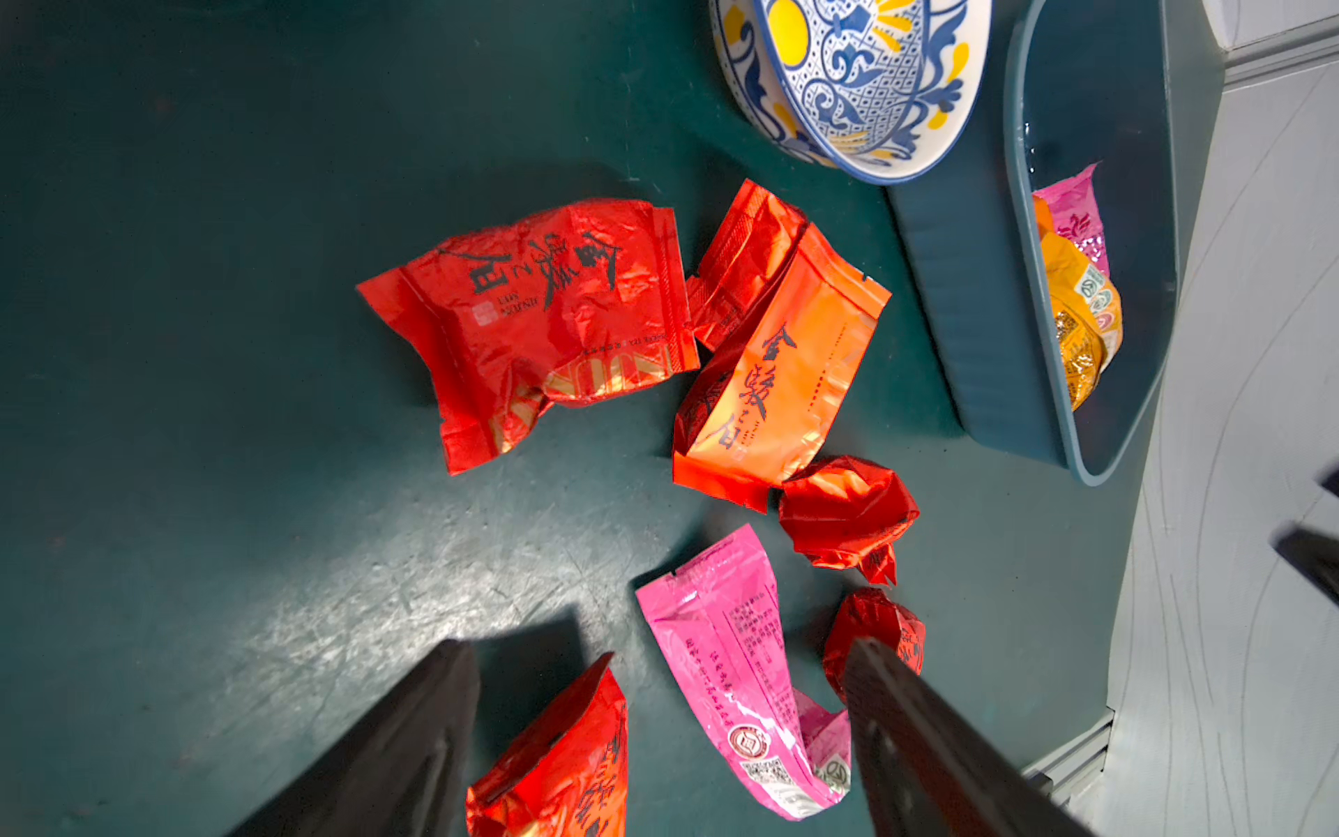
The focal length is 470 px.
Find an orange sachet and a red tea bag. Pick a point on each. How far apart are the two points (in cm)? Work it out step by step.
Orange sachet: at (760, 408), depth ≈ 17.3 cm
Red tea bag: at (541, 312), depth ≈ 12.8 cm
Offset across the image ≈ 7.3 cm
Depth offset = 17.3 - 12.8 = 4.5 cm
Straight-line distance = √(offset across the image² + depth offset²) = √(7.3² + 4.5²) = 8.6 cm
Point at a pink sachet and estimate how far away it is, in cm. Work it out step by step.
Position in the image: (1071, 199)
Edge pixels: (1065, 179), (1110, 271)
Apparent span = √((1110 - 1065)² + (271 - 179)²) = 102 px
Physical span ≈ 5.2 cm
Distance from the camera = focal length × physical span / apparent span = 470 × 5.2 / 102 = 24.0 cm
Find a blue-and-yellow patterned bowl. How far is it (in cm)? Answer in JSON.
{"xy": [853, 79], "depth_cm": 19.1}
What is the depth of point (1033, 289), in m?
0.196
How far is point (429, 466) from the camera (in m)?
0.142
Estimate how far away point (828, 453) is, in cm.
23.6
